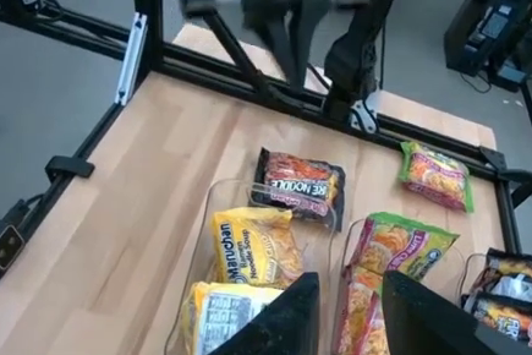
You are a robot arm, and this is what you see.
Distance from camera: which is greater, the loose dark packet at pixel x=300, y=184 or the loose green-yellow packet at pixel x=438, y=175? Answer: The farther one is the loose green-yellow packet.
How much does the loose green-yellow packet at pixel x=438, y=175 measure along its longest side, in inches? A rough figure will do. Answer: Roughly 6 in.
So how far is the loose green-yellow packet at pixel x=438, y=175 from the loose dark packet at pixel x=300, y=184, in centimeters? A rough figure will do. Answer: Around 28 cm.
